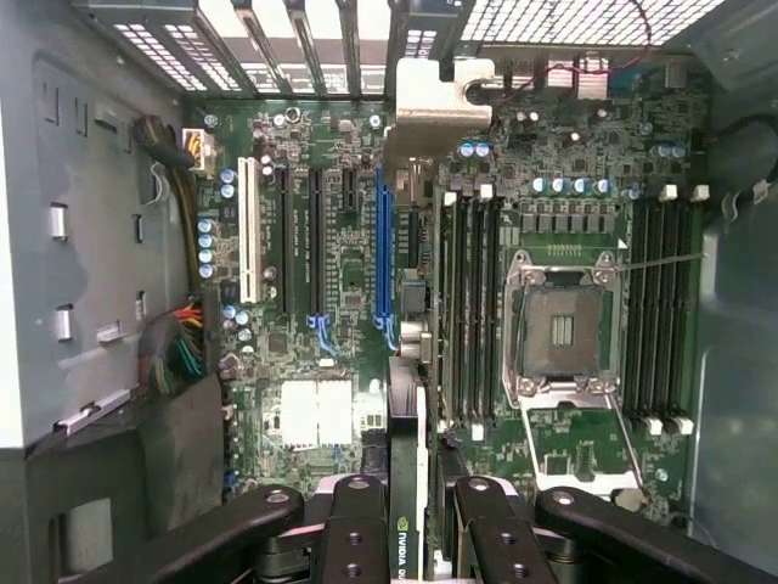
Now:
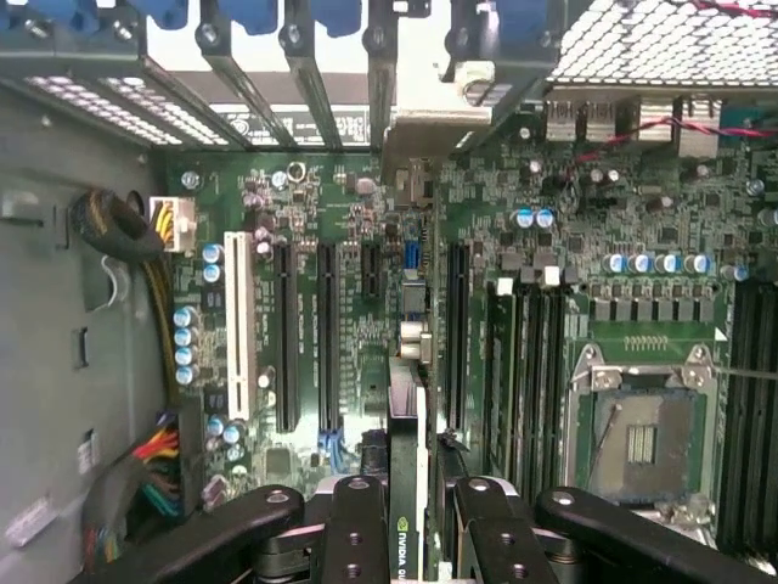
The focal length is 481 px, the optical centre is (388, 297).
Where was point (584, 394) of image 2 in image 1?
[516, 290]
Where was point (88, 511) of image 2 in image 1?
[142, 344]
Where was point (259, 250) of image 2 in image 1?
[264, 172]
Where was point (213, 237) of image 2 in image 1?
[228, 164]
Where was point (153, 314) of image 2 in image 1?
[182, 223]
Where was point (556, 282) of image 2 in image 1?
[489, 196]
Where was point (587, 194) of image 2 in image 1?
[516, 131]
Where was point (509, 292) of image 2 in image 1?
[453, 203]
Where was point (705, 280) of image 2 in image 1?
[609, 201]
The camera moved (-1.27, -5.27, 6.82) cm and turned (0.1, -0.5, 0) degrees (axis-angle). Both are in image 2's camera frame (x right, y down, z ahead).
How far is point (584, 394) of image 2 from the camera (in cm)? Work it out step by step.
Match in image 1: (516, 290)
Lens distortion: small
Without the rotation = (516, 290) rotated by (-0.1, 0.5, 0) degrees = (521, 291)
Shift in y = 291 − 394 = -103 px
Pixels from centre = 291 − 297 = -6 px
Depth = (focal length × move down − pixels from centre × move ahead) ÷ shift = (481 × (-5.27) − (-6) × 6.82) ÷ (-103) = (-2534.87 − (-40.92)) ÷ (-103) = -2493.95 ÷ (-103) = 24.2 cm
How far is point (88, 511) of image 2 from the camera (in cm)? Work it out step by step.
Match in image 1: (142, 344)
Lens distortion: small
Without the rotation = (142, 344) rotated by (-0.1, 0.5, 0) degrees = (147, 345)
Shift in y = 345 − 511 = -166 px
Pixels from centre = 345 − 297 = 48 px
Depth = (focal length × move down − pixels from centre × move ahead) ÷ shift = (481 × (-5.27) − 48 × 6.82) ÷ (-166) = (-2534.87 − 327.36) ÷ (-166) = -2862.23 ÷ (-166) = 17.2 cm
